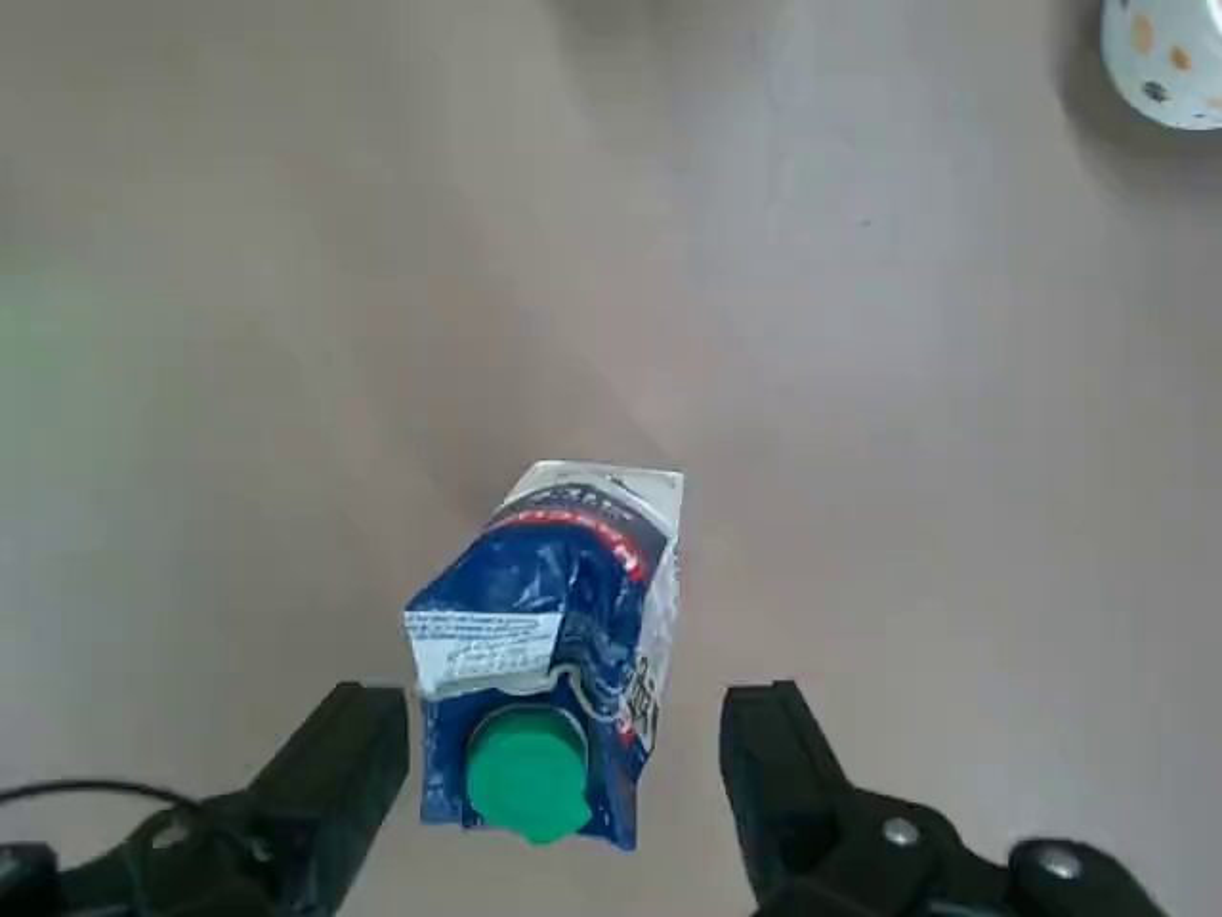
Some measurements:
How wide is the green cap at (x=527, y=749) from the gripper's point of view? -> Approx. 2.9cm
